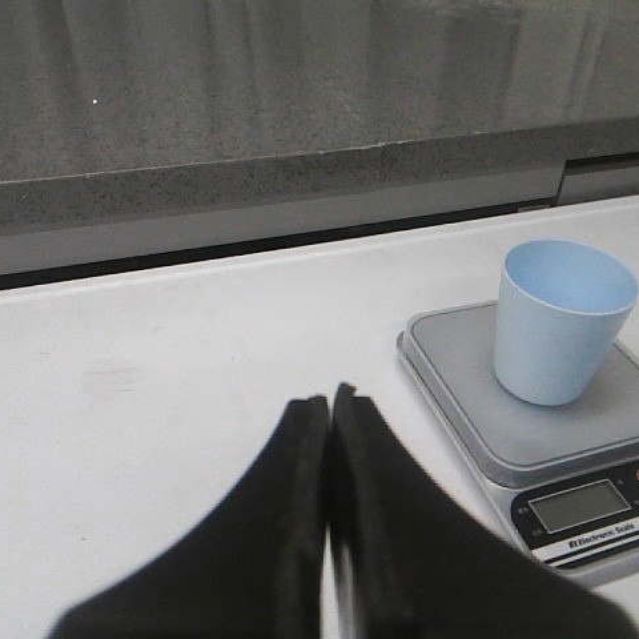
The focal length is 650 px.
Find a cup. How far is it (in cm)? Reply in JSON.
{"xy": [569, 293], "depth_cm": 41.9}
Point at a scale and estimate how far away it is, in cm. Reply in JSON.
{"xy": [601, 486], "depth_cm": 38.0}
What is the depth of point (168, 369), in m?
0.475
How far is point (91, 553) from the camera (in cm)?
35.6
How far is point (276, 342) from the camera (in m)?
0.503
